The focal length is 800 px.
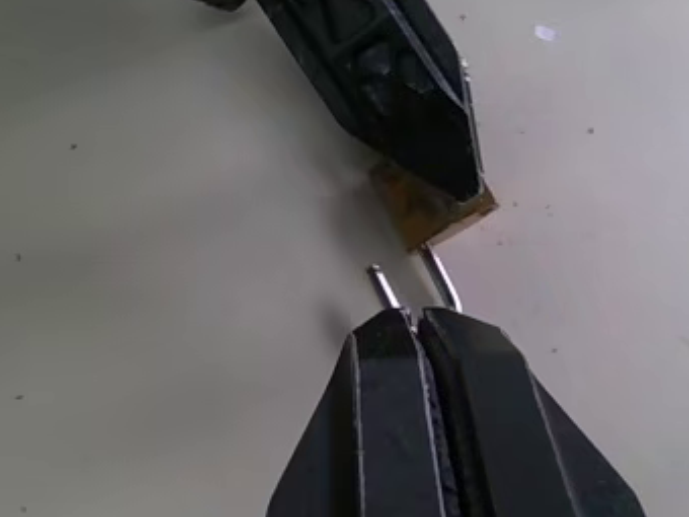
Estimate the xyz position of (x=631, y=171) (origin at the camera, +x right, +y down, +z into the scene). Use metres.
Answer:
(0.080, -0.024, 0.225)

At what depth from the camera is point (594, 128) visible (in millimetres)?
229

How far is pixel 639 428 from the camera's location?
191 mm

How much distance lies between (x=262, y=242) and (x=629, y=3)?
0.15 m

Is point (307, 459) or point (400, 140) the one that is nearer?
point (307, 459)

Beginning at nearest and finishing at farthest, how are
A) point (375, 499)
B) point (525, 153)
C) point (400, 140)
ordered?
point (375, 499) → point (400, 140) → point (525, 153)

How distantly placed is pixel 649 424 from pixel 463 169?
78 mm

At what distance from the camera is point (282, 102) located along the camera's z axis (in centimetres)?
21.2

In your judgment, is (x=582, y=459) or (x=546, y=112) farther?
(x=546, y=112)

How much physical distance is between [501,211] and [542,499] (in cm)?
15.3

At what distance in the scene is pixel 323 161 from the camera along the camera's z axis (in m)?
0.21

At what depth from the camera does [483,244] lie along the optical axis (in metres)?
0.21

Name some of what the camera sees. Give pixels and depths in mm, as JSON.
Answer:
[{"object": "shackle", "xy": [416, 286], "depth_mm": 196}]

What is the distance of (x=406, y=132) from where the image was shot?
0.584ft

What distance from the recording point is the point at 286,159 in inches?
8.08

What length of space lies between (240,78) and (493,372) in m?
0.15

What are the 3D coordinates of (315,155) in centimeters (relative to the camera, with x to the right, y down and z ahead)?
(-0.8, -2.6, 20.7)

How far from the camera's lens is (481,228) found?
20.8cm
